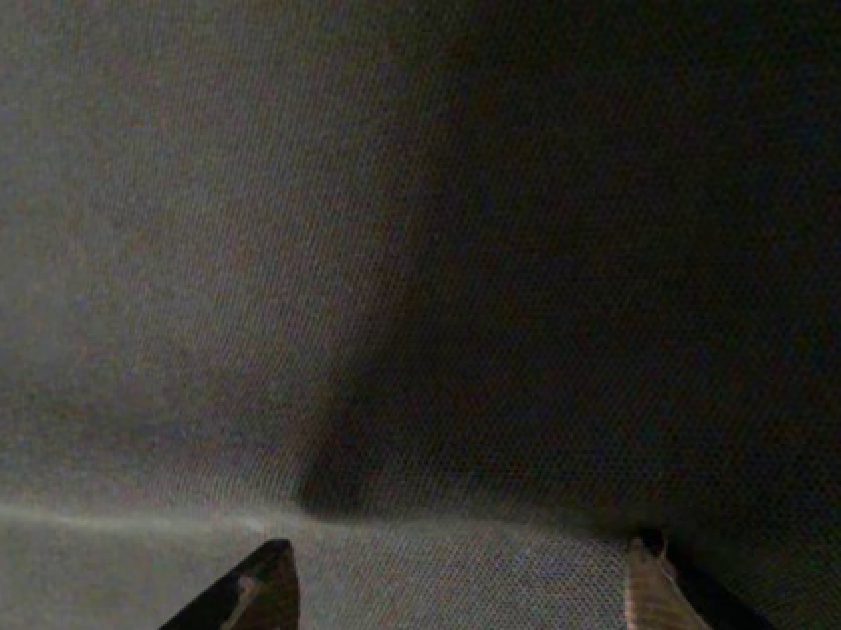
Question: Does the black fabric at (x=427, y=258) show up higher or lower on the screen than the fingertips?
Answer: higher

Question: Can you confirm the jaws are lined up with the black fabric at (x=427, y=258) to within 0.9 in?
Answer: no

